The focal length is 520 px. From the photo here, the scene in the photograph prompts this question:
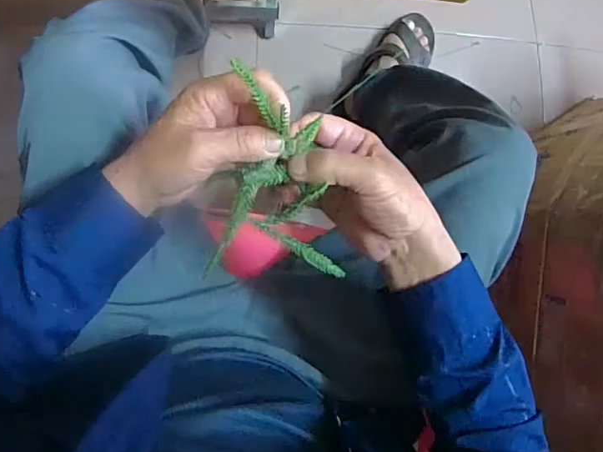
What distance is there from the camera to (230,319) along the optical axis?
0.520m

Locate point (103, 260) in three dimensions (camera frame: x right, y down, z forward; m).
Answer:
(-0.150, 0.030, 0.374)

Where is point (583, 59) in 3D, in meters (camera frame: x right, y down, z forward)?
(0.698, -0.355, 1.060)

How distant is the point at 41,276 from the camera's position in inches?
13.09

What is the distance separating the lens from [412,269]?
0.371 metres

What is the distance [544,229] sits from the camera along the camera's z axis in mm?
658

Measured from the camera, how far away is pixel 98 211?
1.162 ft

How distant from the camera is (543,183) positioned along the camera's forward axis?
0.701 m

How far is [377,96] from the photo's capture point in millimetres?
749

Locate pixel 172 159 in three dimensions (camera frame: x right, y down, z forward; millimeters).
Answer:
(-83, -43, 323)

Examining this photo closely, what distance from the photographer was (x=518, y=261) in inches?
28.65

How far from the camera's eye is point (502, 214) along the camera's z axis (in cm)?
47.4
